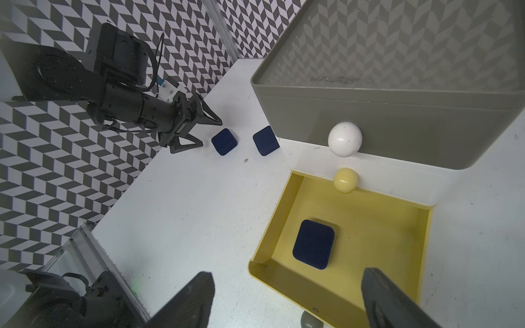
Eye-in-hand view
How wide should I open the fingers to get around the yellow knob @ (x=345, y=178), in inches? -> around 1.0 inches
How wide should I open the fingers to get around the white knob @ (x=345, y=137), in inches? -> around 1.1 inches
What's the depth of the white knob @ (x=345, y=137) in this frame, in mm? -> around 152 millimetres
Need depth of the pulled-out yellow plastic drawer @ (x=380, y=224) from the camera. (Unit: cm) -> around 27.6 centimetres
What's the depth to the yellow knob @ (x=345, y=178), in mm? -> around 209 millimetres
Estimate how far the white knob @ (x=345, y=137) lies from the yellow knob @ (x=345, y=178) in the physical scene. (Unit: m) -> around 0.070 metres
